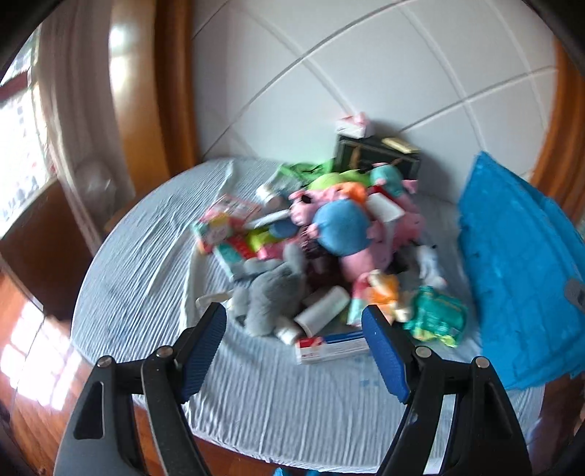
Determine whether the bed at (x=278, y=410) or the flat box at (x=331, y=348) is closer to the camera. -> The bed
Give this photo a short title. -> Cluttered Round Bed
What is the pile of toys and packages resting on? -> The pile is resting on a round bed with a grey striped cover.
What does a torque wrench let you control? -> It lets you control how tightly a bolt or nut is turned.
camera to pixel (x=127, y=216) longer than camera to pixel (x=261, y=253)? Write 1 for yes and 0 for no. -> 1
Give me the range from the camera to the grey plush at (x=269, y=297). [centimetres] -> 35.4 centimetres
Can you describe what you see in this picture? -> My two dark gripper fingers are in front of a round bed with a striped cover, where plush toys, packages and other items are heaped near a large blue object on the right.
